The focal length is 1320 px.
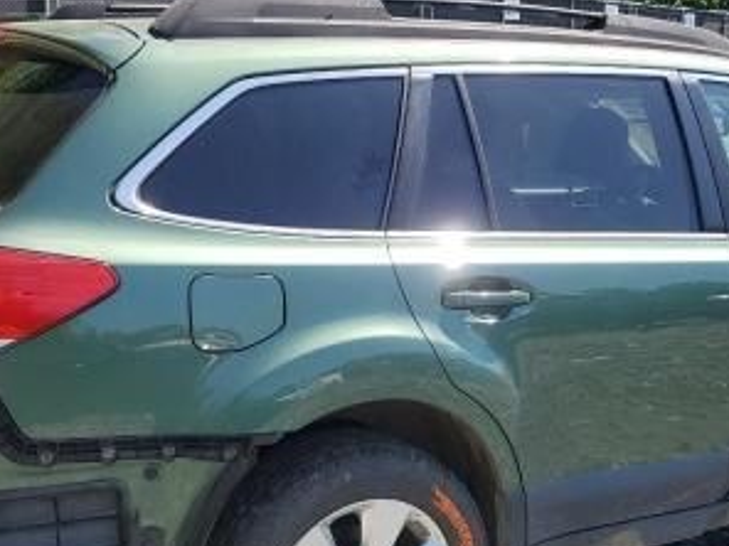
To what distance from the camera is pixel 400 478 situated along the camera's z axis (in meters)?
3.21

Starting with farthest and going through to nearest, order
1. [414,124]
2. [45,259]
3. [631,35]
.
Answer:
1. [631,35]
2. [414,124]
3. [45,259]

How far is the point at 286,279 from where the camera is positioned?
3.09 meters

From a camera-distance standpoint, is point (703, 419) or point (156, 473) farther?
point (703, 419)

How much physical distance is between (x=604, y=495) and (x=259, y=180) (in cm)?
131

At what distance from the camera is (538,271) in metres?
3.43

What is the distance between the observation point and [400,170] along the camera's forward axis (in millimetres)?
3388

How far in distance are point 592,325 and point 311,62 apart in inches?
39.6

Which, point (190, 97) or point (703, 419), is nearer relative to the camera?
point (190, 97)

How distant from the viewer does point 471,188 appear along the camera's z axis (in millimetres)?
3474

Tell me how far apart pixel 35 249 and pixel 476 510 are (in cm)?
128

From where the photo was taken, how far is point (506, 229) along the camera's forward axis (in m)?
3.47

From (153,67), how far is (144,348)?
71cm

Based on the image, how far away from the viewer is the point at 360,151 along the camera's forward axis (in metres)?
3.36

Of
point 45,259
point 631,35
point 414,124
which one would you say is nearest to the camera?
point 45,259

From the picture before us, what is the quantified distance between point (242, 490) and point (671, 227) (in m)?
1.50

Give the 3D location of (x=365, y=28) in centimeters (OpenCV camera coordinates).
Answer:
(1, -65, 354)

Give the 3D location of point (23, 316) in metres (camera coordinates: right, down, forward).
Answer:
(-0.72, 0.09, 2.86)

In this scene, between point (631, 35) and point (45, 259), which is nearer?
point (45, 259)

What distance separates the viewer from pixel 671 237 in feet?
12.3

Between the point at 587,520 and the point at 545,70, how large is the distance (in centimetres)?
127

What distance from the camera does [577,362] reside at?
11.4 ft

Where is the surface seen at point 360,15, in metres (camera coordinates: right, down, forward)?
(-0.01, -0.70, 3.66)
